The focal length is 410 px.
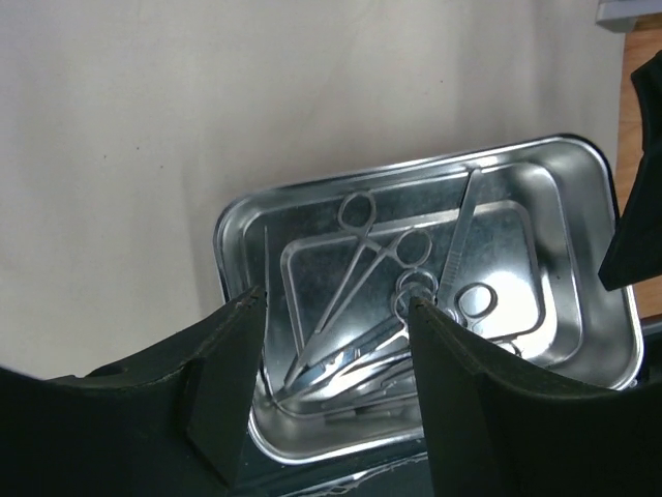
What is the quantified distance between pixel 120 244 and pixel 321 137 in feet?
0.478

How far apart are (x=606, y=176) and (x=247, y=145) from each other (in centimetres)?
22.4

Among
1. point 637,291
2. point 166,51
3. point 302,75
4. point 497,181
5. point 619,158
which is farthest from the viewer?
point 637,291

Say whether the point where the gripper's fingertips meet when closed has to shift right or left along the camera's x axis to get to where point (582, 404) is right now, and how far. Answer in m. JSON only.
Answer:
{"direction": "right", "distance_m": 0.028}

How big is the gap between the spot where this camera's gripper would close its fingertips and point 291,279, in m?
0.132

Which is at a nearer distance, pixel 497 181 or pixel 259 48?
pixel 259 48

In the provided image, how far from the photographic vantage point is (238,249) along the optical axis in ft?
0.878

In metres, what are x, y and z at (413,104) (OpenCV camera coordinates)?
(0.054, -0.105, 0.286)

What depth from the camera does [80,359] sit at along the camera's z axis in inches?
10.05

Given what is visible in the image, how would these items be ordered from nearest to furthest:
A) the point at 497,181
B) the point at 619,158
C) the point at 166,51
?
the point at 166,51, the point at 497,181, the point at 619,158

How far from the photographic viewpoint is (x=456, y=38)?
28.7cm

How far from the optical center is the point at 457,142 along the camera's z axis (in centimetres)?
30.1

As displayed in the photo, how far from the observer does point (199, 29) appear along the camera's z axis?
0.240 metres

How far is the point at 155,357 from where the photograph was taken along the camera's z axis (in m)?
0.083

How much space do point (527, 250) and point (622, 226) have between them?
7.5 centimetres

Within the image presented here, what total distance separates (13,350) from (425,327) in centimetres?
26.0

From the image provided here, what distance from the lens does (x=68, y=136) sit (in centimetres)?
23.2

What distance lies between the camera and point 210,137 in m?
0.253

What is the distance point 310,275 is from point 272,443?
0.115 m

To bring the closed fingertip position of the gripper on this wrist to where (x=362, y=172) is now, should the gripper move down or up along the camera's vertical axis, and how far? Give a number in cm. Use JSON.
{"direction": "up", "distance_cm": 7.0}

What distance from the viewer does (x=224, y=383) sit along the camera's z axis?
0.323 ft

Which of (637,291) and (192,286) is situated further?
(637,291)

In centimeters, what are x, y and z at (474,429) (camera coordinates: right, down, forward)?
(2.6, 3.3, 7.6)

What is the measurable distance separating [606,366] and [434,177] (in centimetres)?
17.2

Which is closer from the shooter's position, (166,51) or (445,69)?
(166,51)

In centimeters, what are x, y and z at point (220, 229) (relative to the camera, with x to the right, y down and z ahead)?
(-7.5, -1.5, 26.1)

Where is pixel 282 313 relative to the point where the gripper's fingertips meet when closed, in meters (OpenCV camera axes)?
(-0.037, 0.024, 0.131)
